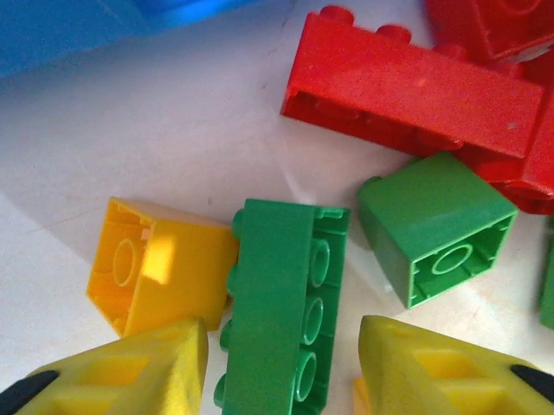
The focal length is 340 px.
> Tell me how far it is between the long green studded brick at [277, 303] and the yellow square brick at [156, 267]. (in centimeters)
Roughly 3.1 cm in a straight line.
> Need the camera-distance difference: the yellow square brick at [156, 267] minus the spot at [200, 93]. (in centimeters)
Something like -2.7 cm.
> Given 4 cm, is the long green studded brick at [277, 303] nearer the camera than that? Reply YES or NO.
NO
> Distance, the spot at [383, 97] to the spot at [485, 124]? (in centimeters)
Approximately 2.7 cm.
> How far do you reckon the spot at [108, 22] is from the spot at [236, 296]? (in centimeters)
It comes to 7.3 cm.
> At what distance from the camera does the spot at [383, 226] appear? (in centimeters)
Its depth is about 9.4 cm.
